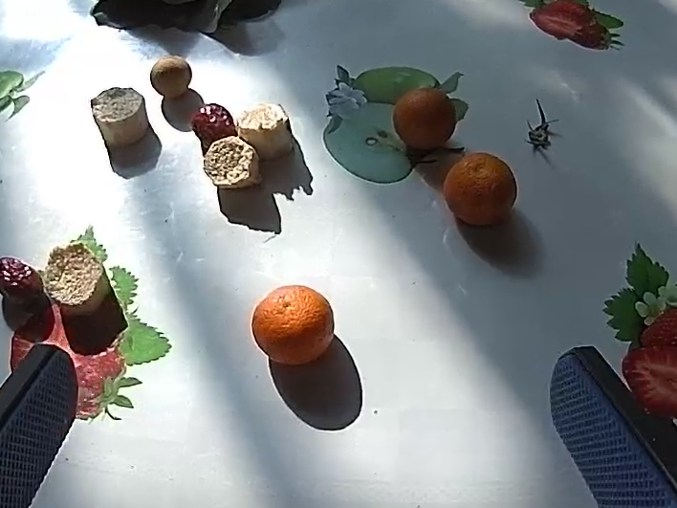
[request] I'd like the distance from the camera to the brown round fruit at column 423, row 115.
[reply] 282mm
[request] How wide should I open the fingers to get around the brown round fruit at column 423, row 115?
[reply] 31mm
